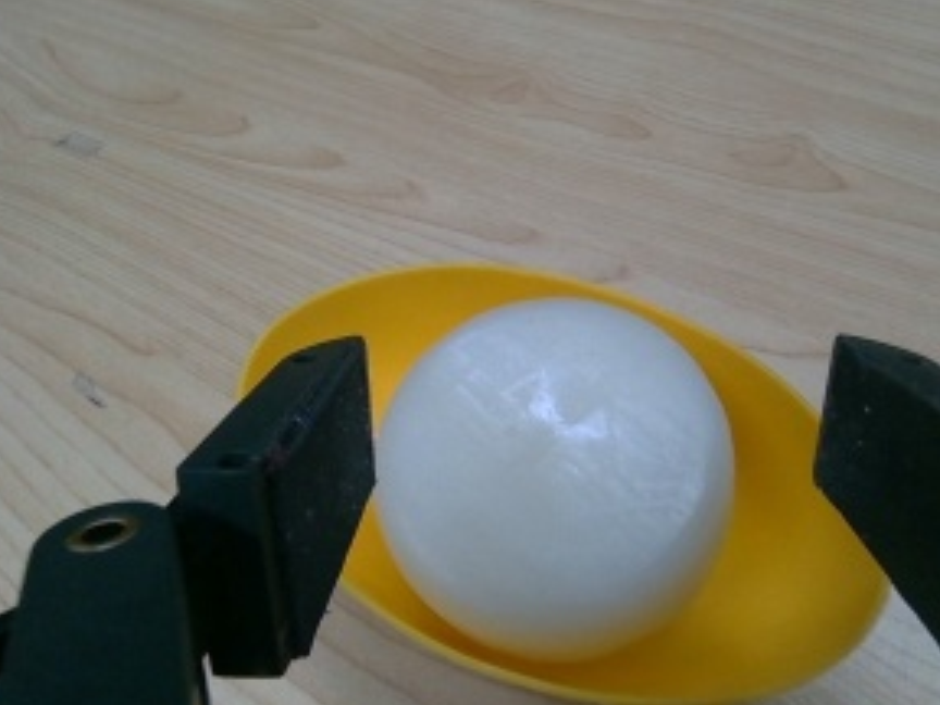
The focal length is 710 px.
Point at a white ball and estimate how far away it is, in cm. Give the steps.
Position in the image: (556, 471)
Edges: (554, 301), (554, 654)
Apparent size = 654 - 301 = 353 px
True size ≈ 6.4 cm
Depth = focal length × true size / apparent size = 710 × 6.4 / 353 = 12.9 cm
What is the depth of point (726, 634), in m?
0.13
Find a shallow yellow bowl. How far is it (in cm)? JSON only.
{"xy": [798, 592], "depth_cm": 12.4}
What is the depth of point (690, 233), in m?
0.23
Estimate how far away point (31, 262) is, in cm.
25.4
